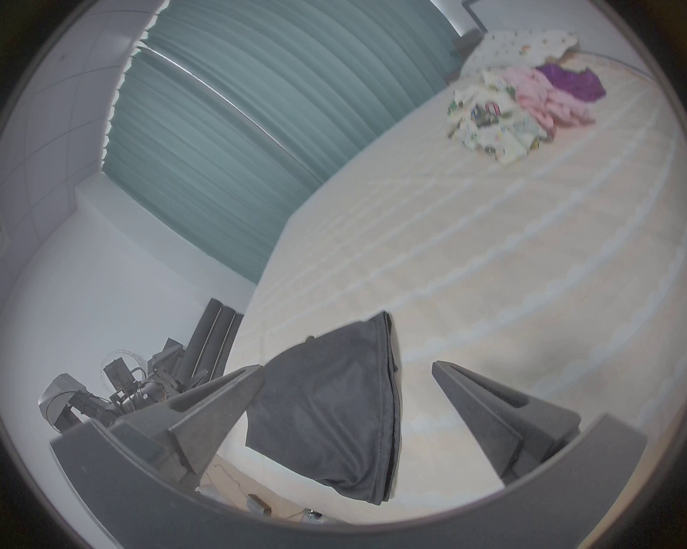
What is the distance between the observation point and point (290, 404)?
0.25 m

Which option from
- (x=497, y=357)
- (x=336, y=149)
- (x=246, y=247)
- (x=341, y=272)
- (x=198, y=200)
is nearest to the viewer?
(x=497, y=357)

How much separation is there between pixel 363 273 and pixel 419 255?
0.11 metres

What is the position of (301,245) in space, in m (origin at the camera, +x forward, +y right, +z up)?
(0.729, -0.165, 0.120)

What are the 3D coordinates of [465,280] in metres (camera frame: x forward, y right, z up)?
(0.194, 0.145, -0.006)

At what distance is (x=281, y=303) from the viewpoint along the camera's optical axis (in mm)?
541

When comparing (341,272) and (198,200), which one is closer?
(341,272)

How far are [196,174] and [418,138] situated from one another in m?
1.97

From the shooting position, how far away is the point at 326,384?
0.771ft

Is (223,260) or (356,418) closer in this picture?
(356,418)

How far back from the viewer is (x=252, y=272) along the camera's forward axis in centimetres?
232.4

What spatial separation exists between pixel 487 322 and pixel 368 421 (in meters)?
0.16

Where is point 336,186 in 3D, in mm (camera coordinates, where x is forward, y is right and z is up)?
(918, -34, 467)

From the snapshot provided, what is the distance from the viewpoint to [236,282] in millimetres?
2209

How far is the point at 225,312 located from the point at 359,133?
89.36 inches

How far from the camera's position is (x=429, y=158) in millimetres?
404

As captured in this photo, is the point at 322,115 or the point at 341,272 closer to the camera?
the point at 341,272

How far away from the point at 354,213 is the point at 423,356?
441 millimetres

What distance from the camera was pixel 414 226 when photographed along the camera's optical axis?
0.31 metres

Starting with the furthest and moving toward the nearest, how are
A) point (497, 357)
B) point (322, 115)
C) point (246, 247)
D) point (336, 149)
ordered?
1. point (246, 247)
2. point (336, 149)
3. point (322, 115)
4. point (497, 357)

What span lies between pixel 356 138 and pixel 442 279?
1517mm

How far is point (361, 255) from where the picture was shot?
1.248 ft

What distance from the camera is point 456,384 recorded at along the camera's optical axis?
65 mm
